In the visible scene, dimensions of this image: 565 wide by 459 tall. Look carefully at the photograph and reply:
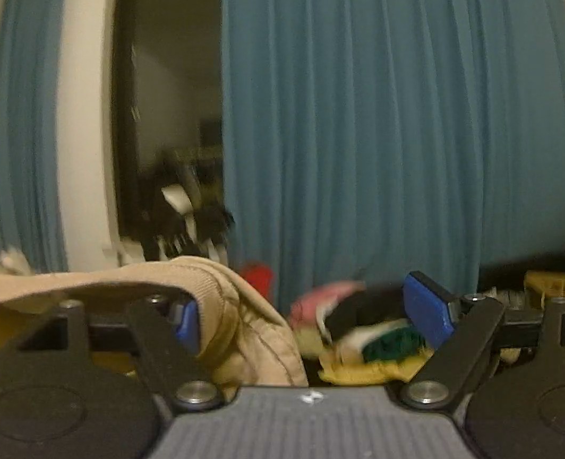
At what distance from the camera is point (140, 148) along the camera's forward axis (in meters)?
1.913

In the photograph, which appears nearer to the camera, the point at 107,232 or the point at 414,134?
the point at 414,134

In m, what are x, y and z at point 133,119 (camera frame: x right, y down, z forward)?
(-0.786, -0.554, 1.888)

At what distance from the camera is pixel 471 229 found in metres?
1.587

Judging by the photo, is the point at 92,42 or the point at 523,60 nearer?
the point at 523,60

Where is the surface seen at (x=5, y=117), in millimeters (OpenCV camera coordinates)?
(-1490, -540, 1653)

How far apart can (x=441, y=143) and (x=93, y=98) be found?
1671 millimetres

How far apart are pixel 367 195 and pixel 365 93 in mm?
438

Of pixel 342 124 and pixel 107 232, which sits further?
pixel 107 232

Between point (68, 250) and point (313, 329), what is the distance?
1.318 meters

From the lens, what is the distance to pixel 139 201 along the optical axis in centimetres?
193.6

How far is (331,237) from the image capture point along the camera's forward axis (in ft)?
5.550

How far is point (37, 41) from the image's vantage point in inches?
64.00

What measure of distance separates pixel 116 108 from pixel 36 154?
1.622 feet

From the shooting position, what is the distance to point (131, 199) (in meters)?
1.930

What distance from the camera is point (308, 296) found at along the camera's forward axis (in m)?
1.552

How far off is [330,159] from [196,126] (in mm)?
701

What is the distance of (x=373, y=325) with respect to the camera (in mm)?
1295

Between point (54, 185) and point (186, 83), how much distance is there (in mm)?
858

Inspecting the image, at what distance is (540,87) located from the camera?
145.3 centimetres

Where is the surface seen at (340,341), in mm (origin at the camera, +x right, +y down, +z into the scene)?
(195, 395, 1331)
